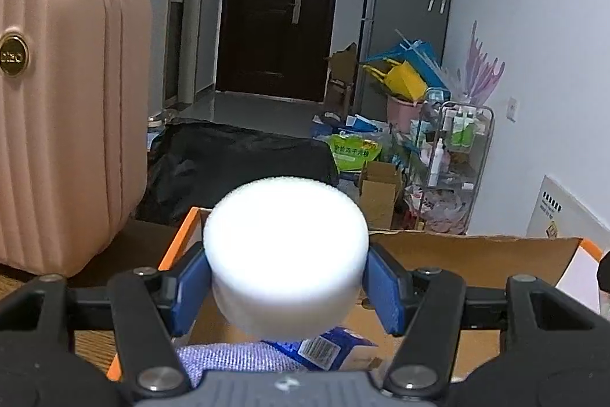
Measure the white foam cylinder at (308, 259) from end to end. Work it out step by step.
Actual size ≈ 5.1 cm
Opposite edges: (207, 259), (365, 259)
Size in pixels = 365 - 207 = 158 px
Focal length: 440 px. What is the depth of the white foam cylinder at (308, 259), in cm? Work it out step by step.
Distance from the camera = focal length × actual size / size in pixels = 440 × 5.1 / 158 = 14.2 cm
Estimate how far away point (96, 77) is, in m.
0.266
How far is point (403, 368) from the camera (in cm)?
6.2
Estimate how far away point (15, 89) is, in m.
0.235
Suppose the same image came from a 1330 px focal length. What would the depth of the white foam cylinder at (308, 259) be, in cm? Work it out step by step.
Distance from the camera = focal length × actual size / size in pixels = 1330 × 5.1 / 158 = 42.9 cm
